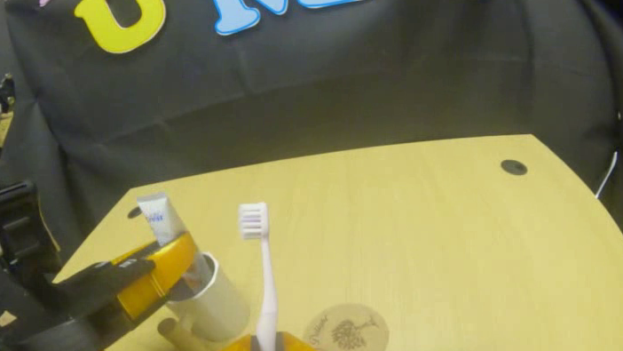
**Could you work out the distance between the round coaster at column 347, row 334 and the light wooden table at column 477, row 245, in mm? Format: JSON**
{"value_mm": 198}

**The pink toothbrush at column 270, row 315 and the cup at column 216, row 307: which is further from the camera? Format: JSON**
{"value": "cup"}

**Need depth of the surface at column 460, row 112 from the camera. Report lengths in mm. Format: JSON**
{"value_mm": 550}

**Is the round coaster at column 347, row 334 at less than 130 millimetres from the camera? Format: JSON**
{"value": false}

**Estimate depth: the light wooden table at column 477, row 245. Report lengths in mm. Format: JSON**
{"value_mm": 294}

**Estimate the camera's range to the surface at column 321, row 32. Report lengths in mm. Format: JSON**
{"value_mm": 527}

